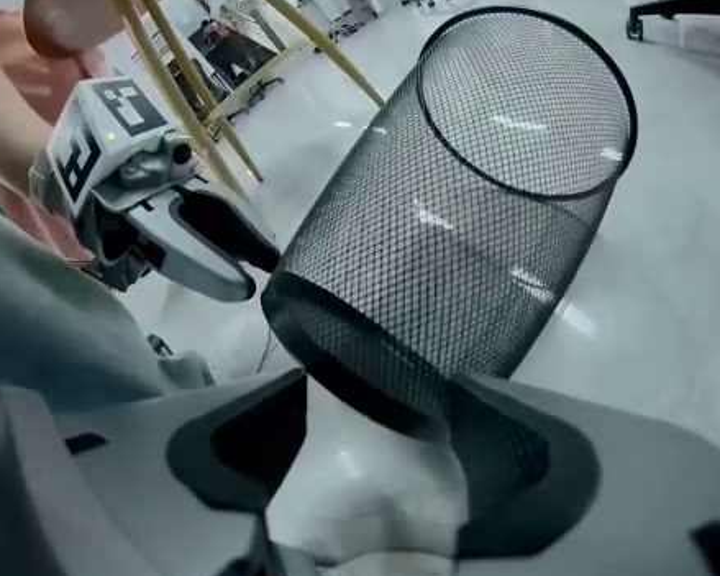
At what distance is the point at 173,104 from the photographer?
335 mm

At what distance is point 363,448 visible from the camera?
0.250 m

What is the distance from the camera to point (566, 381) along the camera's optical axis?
0.615ft

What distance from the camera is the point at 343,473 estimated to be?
24.8 cm

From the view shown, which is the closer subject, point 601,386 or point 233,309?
point 601,386

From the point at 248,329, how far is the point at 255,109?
3508 mm

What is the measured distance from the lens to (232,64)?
2451 mm

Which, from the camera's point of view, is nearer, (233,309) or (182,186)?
(182,186)

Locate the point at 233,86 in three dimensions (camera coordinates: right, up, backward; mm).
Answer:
(-1946, 2898, -2773)

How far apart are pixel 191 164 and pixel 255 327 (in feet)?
1.022

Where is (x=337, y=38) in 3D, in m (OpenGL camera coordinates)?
(-0.457, 3.866, -2.770)

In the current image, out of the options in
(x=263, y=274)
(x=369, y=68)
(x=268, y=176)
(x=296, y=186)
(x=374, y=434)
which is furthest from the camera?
(x=369, y=68)

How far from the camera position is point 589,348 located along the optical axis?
0.183 m

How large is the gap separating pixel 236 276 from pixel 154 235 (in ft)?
0.186

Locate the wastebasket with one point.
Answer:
[476, 201]

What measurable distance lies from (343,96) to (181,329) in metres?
1.102

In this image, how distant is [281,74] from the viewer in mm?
3033

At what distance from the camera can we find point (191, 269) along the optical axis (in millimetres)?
139
